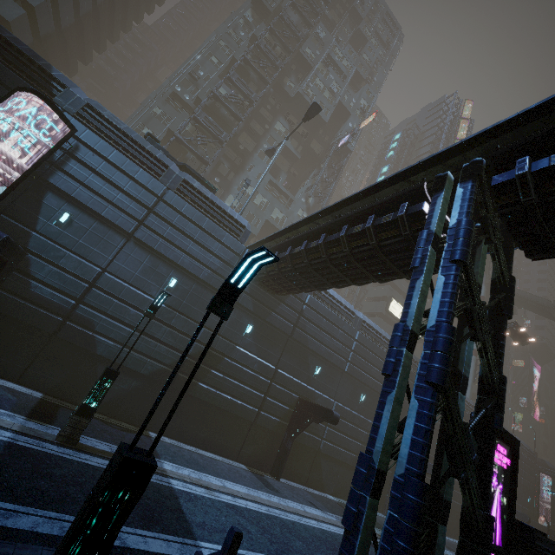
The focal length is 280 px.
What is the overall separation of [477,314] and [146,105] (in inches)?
1450

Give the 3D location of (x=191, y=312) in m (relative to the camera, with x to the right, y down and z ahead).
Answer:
(-5.13, 2.09, 16.50)

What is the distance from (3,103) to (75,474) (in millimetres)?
15764

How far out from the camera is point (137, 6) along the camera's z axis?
40750 millimetres

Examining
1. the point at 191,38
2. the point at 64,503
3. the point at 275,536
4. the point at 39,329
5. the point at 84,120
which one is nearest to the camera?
the point at 64,503

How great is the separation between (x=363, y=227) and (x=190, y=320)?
11032 millimetres

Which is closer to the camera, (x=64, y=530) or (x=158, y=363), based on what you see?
(x=64, y=530)

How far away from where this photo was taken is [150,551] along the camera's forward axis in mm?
6117

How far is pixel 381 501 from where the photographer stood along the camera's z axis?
22797 millimetres

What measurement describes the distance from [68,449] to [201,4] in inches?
3978

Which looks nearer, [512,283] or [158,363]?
[512,283]

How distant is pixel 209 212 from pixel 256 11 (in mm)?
41671

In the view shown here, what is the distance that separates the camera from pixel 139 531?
21.6 feet

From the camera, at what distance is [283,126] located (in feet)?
135

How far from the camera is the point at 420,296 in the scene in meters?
6.92

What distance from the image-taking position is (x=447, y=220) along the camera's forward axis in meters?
9.46

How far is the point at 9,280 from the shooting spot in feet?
40.1

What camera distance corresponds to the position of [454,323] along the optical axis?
187 feet

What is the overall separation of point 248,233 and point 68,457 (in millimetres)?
14576

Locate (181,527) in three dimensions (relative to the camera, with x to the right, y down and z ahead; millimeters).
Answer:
(-2599, 6786, 7527)

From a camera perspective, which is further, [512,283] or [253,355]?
[253,355]

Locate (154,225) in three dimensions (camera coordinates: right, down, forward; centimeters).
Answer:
(-699, -294, 1581)

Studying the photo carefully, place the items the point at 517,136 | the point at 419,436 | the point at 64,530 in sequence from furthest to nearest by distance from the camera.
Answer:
the point at 517,136 → the point at 64,530 → the point at 419,436
